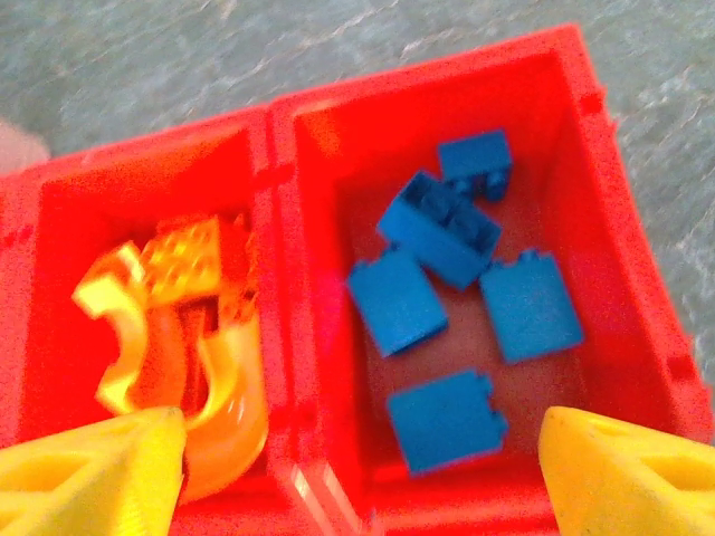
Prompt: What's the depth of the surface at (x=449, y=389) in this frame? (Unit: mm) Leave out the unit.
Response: 176

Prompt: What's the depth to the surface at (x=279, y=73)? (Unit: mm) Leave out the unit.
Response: 280

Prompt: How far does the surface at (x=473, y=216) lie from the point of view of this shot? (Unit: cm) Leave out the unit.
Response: 19.6

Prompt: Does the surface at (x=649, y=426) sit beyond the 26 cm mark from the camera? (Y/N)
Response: N

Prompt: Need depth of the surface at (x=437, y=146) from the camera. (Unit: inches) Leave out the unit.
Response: 8.1

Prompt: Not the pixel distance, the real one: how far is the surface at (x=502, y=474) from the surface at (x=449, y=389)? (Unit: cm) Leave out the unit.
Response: 3.8

